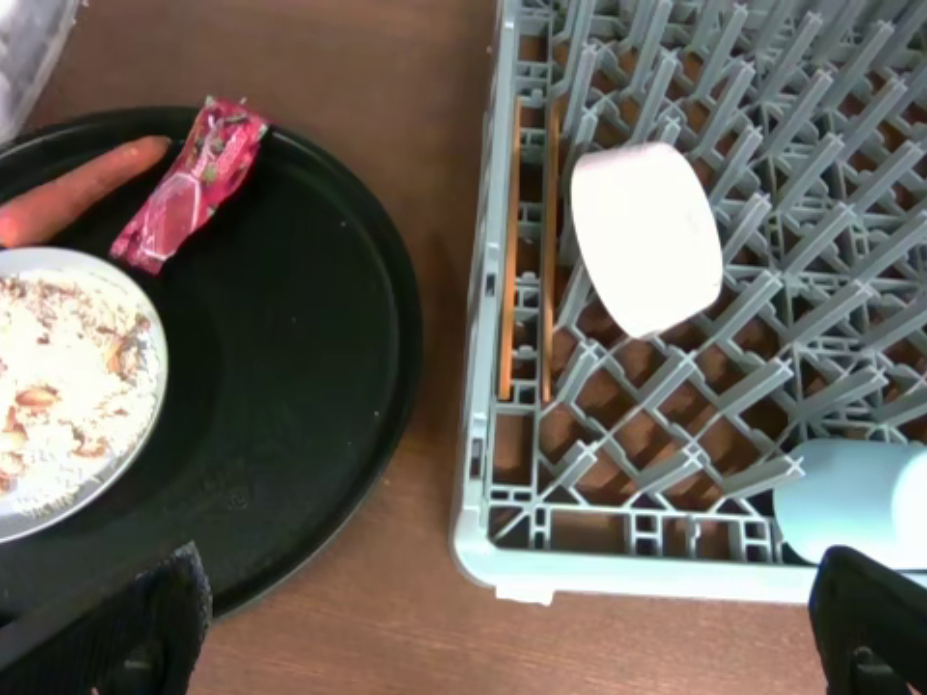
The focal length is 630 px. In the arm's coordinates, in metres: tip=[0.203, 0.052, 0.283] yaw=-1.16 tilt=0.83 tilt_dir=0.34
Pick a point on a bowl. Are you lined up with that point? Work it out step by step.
Bowl: at (31, 259)
Going straight down, the gripper lands at: (463, 598)
Error right in the image ≈ -0.289 m
Error up in the image ≈ 0.201 m
Image right, in the arm's axes = (cos(yaw), sin(yaw)) = (cos(-1.16), sin(-1.16)) = (0.399, -0.917)
Image up, in the arm's axes = (-sin(yaw), cos(yaw)) = (0.917, 0.399)
Move = error right * image right + error up * image up = -0.289 * (0.399, -0.917) + 0.201 * (0.917, 0.399) = (0.069, 0.345) m
New position = tip + move = (0.203, 0.052) + (0.069, 0.345) = (0.272, 0.397) m
Length of the move = sqrt(0.069^2 + 0.345^2) = 0.352 m
Lined up (within 0.02 m)? 0.352 >= 0.02, so no
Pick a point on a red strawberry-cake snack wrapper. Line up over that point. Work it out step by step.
Red strawberry-cake snack wrapper: at (207, 172)
Going straight down, the gripper lands at: (463, 598)
Error right in the image ≈ -0.188 m
Error up in the image ≈ 0.274 m
Image right, in the arm's axes = (cos(yaw), sin(yaw)) = (cos(-1.16), sin(-1.16)) = (0.399, -0.917)
Image up, in the arm's axes = (-sin(yaw), cos(yaw)) = (0.917, 0.399)
Move = error right * image right + error up * image up = -0.188 * (0.399, -0.917) + 0.274 * (0.917, 0.399) = (0.176, 0.282) m
New position = tip + move = (0.203, 0.052) + (0.176, 0.282) = (0.379, 0.334) m
Length of the move = sqrt(0.176^2 + 0.282^2) = 0.332 m
Lined up already (within 0.02 m)? 0.332 >= 0.02, so no
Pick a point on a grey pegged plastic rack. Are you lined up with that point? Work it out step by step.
Grey pegged plastic rack: at (889, 242)
Going straight down, the gripper lands at: (463, 598)
Error right in the image ≈ 0.283 m
Error up in the image ≈ 0.228 m
Image right, in the arm's axes = (cos(yaw), sin(yaw)) = (cos(-1.16), sin(-1.16)) = (0.399, -0.917)
Image up, in the arm's axes = (-sin(yaw), cos(yaw)) = (0.917, 0.399)
Move = error right * image right + error up * image up = 0.283 * (0.399, -0.917) + 0.228 * (0.917, 0.399) = (0.322, -0.169) m
New position = tip + move = (0.203, 0.052) + (0.322, -0.169) = (0.525, -0.117) m
Length of the move = sqrt(0.322^2 + (-0.169)^2) = 0.364 m
Lined up (within 0.02 m)? 0.364 >= 0.02, so no
